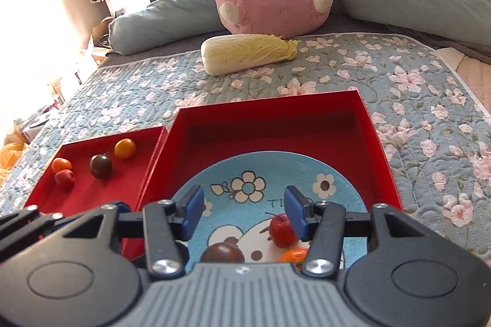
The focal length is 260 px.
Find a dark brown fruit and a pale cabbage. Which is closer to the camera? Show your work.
Dark brown fruit: at (222, 252), depth ≈ 19.8 cm
Pale cabbage: at (248, 53), depth ≈ 51.6 cm
Comparison: 19.8 < 51.6
Closer: dark brown fruit
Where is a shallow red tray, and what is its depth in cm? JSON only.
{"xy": [98, 189], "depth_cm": 34.9}
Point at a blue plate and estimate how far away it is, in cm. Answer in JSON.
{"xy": [310, 168], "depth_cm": 27.3}
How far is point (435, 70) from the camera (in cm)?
38.4
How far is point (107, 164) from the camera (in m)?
0.362
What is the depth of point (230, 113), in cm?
34.1
